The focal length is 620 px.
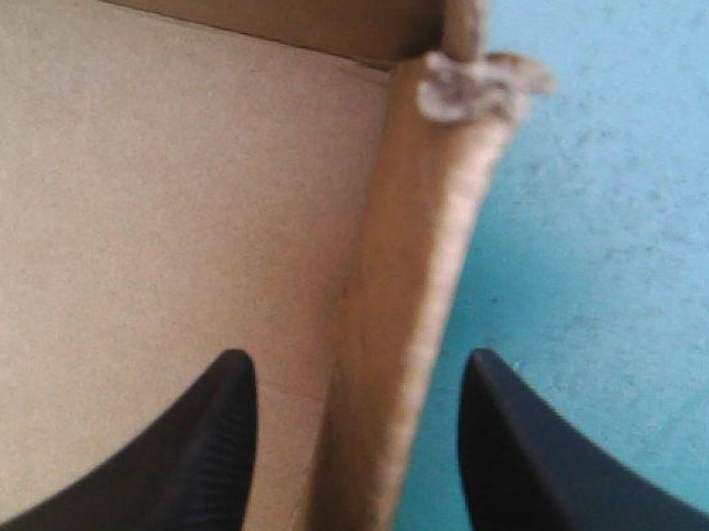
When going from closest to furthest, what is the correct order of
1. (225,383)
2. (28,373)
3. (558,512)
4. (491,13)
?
1. (558,512)
2. (225,383)
3. (491,13)
4. (28,373)

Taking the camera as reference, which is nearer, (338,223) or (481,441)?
(481,441)

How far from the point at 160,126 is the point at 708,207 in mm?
143

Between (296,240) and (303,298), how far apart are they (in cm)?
1.6

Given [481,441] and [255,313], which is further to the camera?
[255,313]

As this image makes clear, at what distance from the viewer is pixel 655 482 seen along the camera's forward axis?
0.174 m

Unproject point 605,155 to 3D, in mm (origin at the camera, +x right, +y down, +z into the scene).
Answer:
(63, -28, 158)

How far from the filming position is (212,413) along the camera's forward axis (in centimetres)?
9.4

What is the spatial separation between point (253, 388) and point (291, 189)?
6.6 centimetres

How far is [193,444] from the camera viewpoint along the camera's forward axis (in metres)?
0.086

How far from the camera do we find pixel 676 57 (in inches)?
5.96

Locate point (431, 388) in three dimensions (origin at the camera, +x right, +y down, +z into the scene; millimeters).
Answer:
(21, 34, 176)

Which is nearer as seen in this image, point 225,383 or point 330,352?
point 225,383

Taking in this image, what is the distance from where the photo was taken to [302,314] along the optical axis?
0.175 metres

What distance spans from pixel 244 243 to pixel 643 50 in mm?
113

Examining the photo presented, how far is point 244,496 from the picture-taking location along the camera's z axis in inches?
4.46

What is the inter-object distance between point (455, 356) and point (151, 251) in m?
0.089

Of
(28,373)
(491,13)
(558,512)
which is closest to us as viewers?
(558,512)

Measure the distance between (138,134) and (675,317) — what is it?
0.149 meters

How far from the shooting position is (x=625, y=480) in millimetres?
79

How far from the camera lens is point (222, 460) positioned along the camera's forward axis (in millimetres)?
97

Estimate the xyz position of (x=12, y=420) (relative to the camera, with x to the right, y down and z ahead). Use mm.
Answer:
(-102, 46, 191)

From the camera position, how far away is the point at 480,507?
0.354 feet
